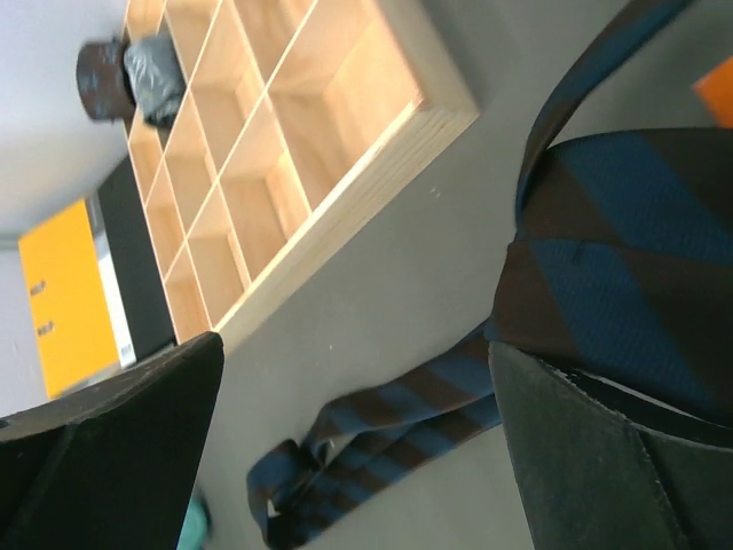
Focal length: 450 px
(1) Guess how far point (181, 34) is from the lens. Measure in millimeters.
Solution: About 457 mm from the camera.
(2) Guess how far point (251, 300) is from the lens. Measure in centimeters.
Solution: Depth: 39.6 cm.
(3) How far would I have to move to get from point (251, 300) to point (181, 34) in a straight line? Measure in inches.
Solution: Estimated: 11.4 in.
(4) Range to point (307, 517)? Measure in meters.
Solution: Maybe 0.428 m.
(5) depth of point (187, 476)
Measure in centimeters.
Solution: 11.8 cm or so.
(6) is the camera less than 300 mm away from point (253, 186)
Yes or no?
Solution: no
